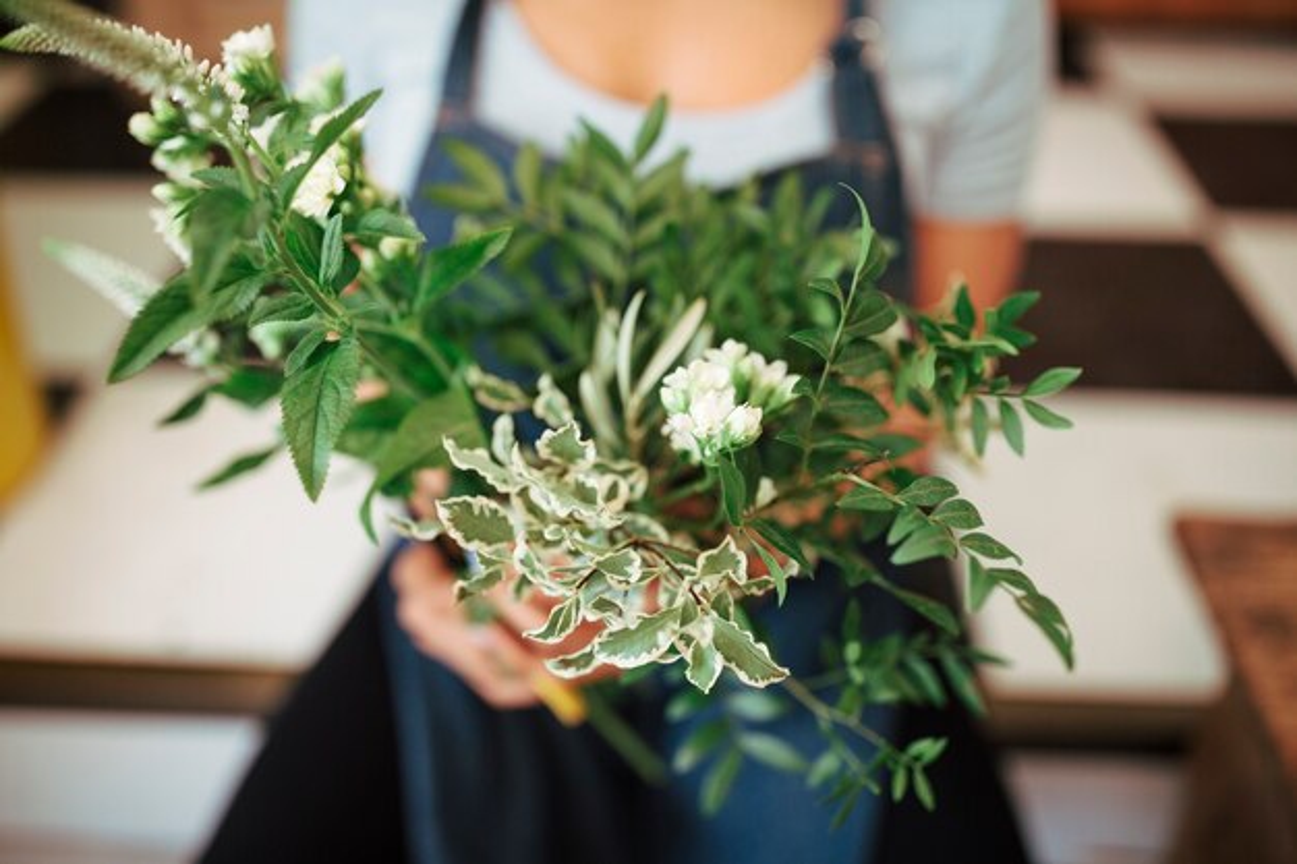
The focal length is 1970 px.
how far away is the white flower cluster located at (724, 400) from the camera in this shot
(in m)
0.815 metres

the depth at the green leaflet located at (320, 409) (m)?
0.805 metres

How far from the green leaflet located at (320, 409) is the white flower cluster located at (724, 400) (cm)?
16.6 centimetres

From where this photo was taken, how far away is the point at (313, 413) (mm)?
805 millimetres

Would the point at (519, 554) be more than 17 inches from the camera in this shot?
yes

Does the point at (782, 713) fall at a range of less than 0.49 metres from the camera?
no

